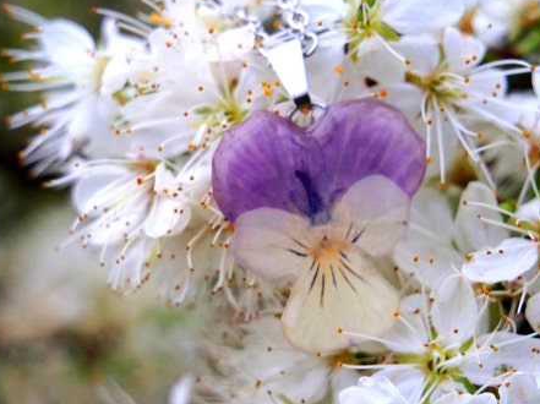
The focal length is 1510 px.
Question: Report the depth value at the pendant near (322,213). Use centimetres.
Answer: 13.4 cm.

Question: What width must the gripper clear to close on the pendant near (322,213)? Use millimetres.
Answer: 21 mm.

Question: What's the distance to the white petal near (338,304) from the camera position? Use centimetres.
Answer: 13.6 cm.

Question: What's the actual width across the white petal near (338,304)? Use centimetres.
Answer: 1.0 cm.

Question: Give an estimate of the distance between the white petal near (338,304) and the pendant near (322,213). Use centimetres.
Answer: 0.9 cm.

